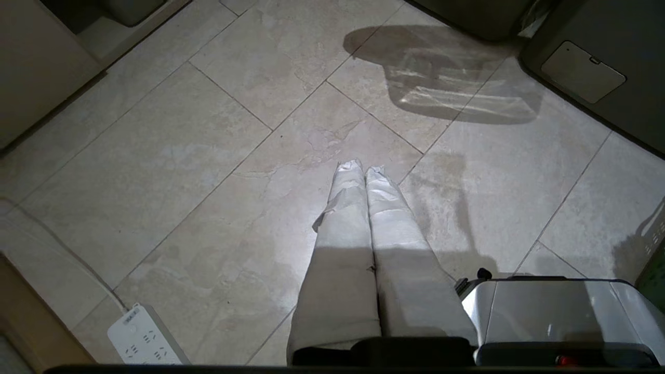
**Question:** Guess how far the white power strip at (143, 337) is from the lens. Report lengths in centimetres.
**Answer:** The white power strip at (143, 337) sits about 71.5 centimetres away.

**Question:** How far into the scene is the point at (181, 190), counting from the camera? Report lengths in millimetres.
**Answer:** About 818 millimetres from the camera.

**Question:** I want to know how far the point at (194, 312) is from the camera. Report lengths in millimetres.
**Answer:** The depth is 739 millimetres.

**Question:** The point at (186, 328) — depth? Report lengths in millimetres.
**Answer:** Roughly 730 millimetres.

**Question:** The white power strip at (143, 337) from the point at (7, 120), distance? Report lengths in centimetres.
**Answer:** My estimate is 60.7 centimetres.

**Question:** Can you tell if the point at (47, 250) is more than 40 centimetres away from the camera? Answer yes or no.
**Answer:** yes

